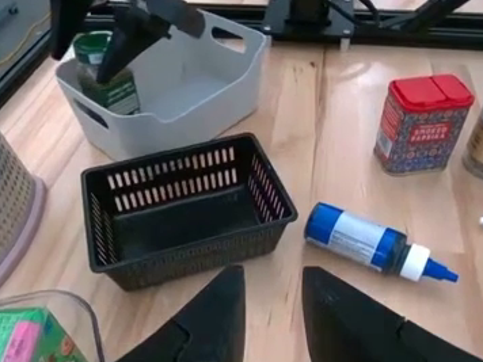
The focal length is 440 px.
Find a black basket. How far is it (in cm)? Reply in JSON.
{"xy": [191, 210], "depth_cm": 41.1}
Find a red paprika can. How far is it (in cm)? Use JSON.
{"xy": [429, 101], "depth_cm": 37.8}
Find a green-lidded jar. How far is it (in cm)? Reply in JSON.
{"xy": [116, 94], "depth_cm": 44.9}
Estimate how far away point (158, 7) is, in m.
0.35
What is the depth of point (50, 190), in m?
0.44
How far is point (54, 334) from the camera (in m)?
0.21
